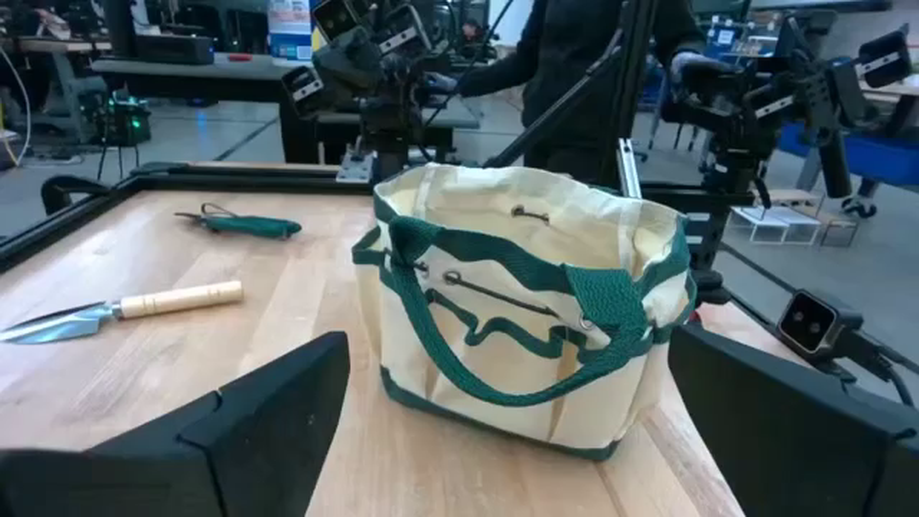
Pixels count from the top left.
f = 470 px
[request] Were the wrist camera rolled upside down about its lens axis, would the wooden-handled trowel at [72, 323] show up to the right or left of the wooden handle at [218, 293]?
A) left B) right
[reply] B)
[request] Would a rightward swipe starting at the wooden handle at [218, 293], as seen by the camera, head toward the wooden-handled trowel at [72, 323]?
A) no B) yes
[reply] A)
